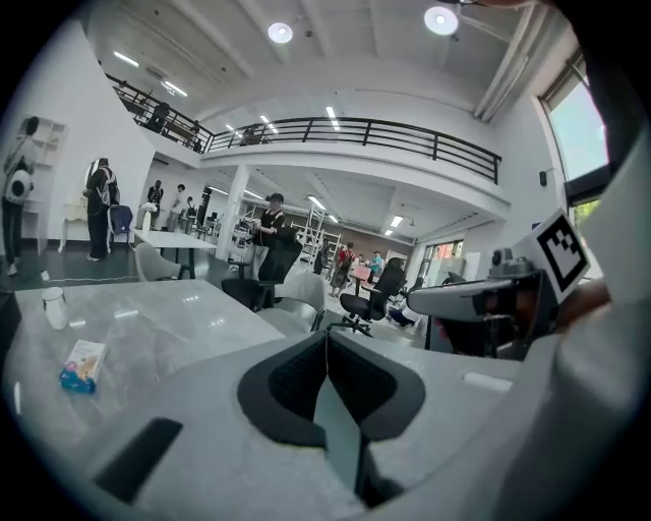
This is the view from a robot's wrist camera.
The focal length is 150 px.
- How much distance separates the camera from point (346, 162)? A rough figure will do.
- ~2.4 m
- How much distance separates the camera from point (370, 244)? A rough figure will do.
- ~5.2 m
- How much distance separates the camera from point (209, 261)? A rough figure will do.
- ~3.1 m
